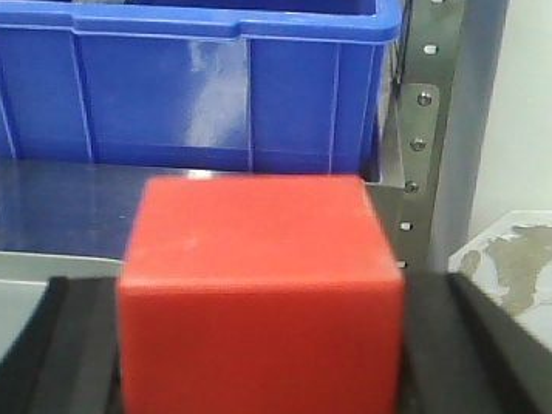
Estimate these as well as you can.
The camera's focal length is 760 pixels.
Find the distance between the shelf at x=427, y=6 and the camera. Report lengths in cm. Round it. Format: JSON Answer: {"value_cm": 68}
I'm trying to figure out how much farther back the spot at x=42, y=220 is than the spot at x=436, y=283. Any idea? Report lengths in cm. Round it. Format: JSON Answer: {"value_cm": 45}
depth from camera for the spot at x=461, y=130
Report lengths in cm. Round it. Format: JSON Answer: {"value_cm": 89}
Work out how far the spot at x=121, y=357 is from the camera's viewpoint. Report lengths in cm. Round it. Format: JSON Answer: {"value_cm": 9}
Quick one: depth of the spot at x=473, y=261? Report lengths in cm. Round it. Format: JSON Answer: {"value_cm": 89}
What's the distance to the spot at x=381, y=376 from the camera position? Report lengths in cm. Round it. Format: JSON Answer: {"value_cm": 10}
